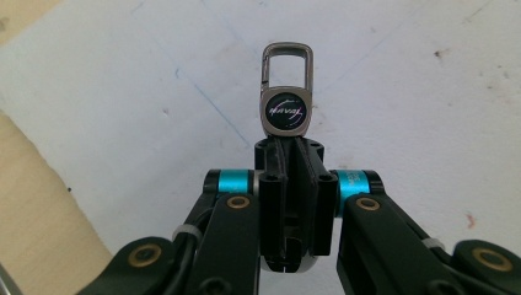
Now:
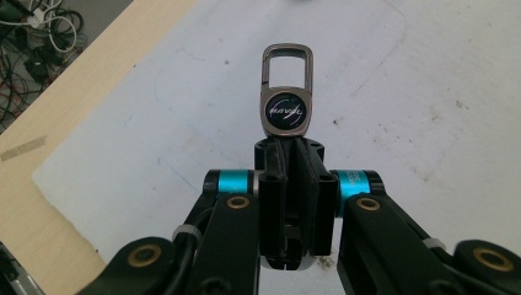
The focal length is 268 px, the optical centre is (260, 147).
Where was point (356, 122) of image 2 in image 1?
[467, 58]
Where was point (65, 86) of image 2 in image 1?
out of view
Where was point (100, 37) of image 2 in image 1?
out of view
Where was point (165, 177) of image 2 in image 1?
[185, 96]
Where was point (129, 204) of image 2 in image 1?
[129, 128]
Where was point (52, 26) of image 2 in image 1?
out of view
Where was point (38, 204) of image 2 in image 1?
out of view
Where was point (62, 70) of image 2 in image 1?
out of view
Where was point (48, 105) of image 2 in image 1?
out of view
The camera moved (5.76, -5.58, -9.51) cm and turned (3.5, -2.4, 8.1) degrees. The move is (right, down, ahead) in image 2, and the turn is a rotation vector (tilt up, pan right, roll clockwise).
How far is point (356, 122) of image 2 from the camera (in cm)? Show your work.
In image 1: (467, 58)
Lens distortion: small
Without the rotation = (467, 58) rotated by (-3.5, 2.4, -8.1) degrees = (467, 44)
Disparity in x = 467 - 356 = 111 px
Pixels from centre = 467 - 260 = 207 px
Depth = (focal length · move right - pixels from centre · move ahead) / disparity = (268 · 5.76 - 207 · (-9.51)) / 111 = (1543.68 - (-1968.57)) / 111 = 3512.25 / 111 = 31.6 cm
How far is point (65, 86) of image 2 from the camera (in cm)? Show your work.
In image 1: out of view, so can't triangulate
Depth ≈ 36.6 cm
